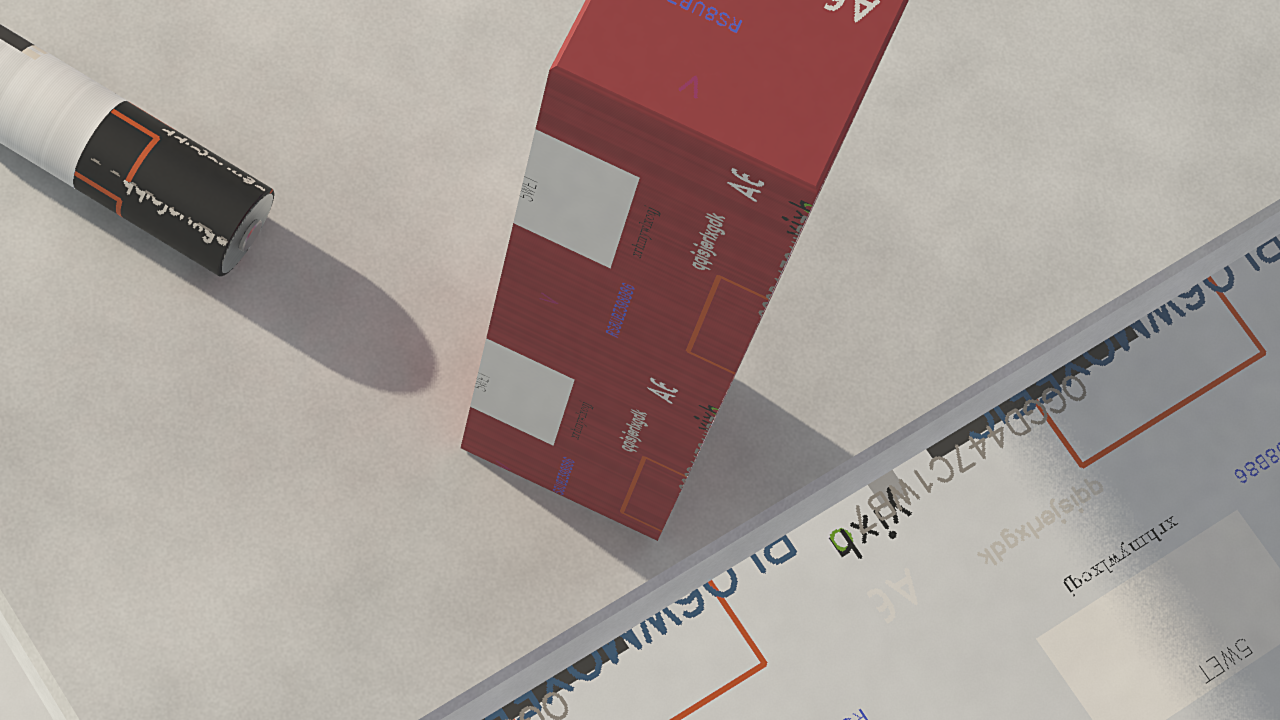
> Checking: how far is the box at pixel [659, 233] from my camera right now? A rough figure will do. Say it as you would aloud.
Nineteen inches.
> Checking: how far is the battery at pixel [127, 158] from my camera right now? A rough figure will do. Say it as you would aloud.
Twenty-four inches.
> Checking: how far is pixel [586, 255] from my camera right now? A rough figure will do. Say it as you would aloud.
Twenty inches.
